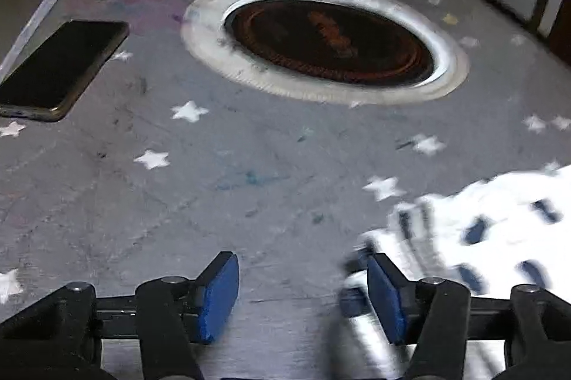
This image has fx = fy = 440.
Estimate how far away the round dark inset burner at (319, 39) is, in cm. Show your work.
Actual size: about 23.3 cm
Edges: (226, 22), (433, 60)
Size in pixels = sqrt((433 - 226)^2 + (60 - 22)^2) = 210 px
Distance = focal length * actual size / size in pixels = 440 * 23.3 / 210 = 48.8 cm
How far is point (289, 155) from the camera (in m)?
0.293
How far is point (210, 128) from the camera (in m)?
0.304
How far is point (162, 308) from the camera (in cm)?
8.7
